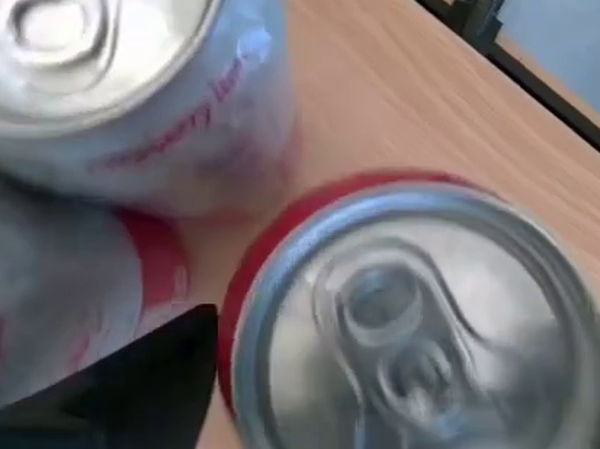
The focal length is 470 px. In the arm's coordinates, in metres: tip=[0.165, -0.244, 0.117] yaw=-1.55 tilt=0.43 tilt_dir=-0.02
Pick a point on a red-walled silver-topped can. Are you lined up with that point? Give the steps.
Red-walled silver-topped can: at (414, 352)
Where the gripper would land: (376, 331)
Gap right in the image ≈ 0.001 m
Gap up in the image ≈ 0.001 m
Image right, in the arm's axes = (cos(yaw), sin(yaw)) = (cos(-1.55), sin(-1.55)) = (0.021, -1.000)
Image up, in the arm's axes = (-sin(yaw), cos(yaw)) = (1.000, 0.021)
Move = gap right * image right + gap up * image up = 0.001 * (0.021, -1.000) + 0.001 * (1.000, 0.021) = (0.001, -0.001) m
New position = tip + move = (0.165, -0.244) + (0.001, -0.001) = (0.166, -0.245) m
Length of the move = sqrt(0.001^2 + (-0.001)^2) = 0.001 m
Lined up (within 0.02 m)? 0.001 < 0.02, so yes
